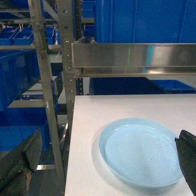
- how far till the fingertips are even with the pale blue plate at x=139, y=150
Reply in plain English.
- In the pointing direction, the distance still to close between the jaws and the pale blue plate at x=139, y=150 is 17.5 centimetres.
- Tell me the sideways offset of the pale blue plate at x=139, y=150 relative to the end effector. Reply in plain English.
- I need to move sideways to line up with the pale blue plate at x=139, y=150, and the move is 9.2 centimetres to the right.
